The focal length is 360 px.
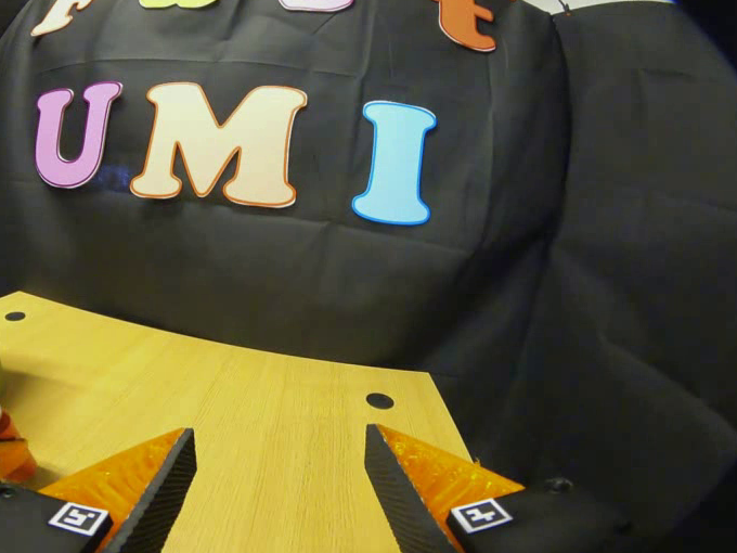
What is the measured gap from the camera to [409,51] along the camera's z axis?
25.97 inches

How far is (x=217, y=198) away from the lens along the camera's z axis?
63.7cm

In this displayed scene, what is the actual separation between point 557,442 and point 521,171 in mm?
682

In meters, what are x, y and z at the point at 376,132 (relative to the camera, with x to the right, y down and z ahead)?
(0.032, -0.321, 0.661)

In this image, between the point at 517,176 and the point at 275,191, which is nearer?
the point at 275,191

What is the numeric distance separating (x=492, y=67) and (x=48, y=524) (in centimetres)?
101.1

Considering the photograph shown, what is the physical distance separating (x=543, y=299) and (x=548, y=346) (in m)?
0.123

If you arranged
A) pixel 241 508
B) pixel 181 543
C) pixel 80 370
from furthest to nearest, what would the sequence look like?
pixel 80 370
pixel 241 508
pixel 181 543

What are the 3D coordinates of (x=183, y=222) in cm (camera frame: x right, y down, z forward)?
(-36.0, -13.0, 63.7)

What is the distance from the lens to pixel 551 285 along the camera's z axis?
2.549 ft

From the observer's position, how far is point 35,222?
57.2cm

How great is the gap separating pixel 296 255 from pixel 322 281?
0.254ft

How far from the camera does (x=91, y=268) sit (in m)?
0.630

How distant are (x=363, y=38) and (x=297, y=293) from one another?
0.666 m

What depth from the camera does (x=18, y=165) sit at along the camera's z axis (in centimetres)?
51.6

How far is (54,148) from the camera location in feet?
1.761

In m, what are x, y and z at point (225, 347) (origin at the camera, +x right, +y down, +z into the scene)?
(-0.283, 0.162, 0.667)

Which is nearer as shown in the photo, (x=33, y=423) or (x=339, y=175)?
(x=33, y=423)

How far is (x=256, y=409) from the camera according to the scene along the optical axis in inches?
19.18

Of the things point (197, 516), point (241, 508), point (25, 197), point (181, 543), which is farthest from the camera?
point (25, 197)

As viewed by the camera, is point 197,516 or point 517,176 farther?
point 517,176

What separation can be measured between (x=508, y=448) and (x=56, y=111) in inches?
57.67

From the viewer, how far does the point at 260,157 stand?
24.91 inches
